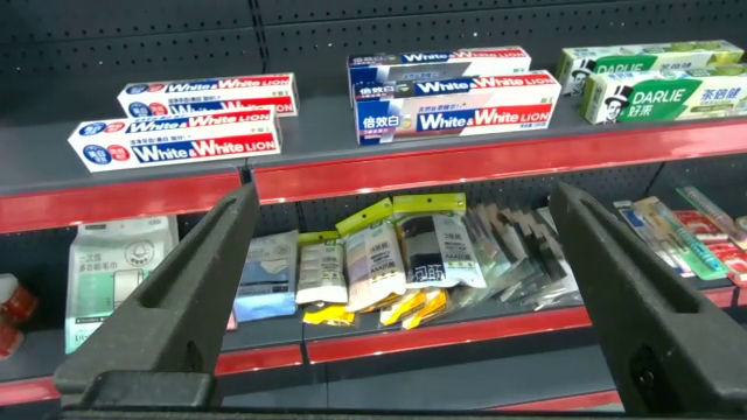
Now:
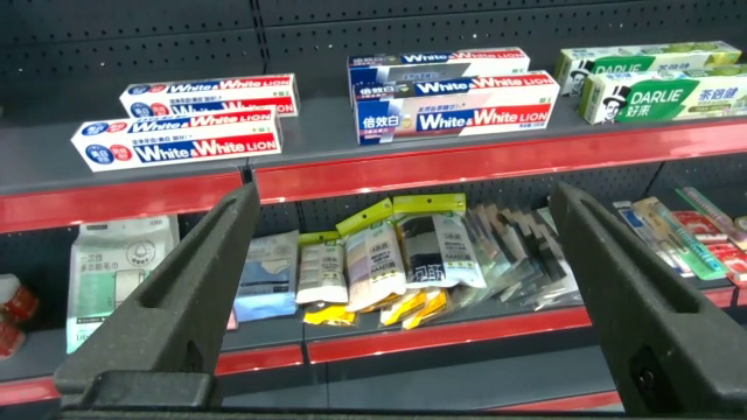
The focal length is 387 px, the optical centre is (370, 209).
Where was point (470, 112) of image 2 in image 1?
[471, 112]
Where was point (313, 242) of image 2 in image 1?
[312, 241]
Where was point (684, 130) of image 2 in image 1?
[686, 130]
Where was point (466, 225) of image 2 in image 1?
[466, 225]
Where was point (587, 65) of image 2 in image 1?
[589, 65]
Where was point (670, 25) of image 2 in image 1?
[672, 24]
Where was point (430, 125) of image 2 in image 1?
[430, 125]
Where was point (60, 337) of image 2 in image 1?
[58, 337]
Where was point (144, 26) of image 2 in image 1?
[142, 24]
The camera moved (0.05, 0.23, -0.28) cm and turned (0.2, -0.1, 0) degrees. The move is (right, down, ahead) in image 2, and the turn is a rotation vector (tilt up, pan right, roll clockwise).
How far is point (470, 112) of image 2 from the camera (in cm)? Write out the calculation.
Match in image 1: (471, 112)
Lens distortion: small
Without the rotation = (471, 112) rotated by (-0.2, 0.1, 0) degrees = (472, 113)
Shift in x = 472 - 470 = 2 px, too small to triangulate
Depth by eye ~ 43.2 cm
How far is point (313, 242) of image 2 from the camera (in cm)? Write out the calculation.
Match in image 1: (312, 241)
Lens distortion: small
Without the rotation = (312, 241) rotated by (-0.2, 0.1, 0) degrees = (313, 242)
Shift in x = 313 - 313 = 0 px, too small to triangulate
Depth by eye ~ 84.8 cm
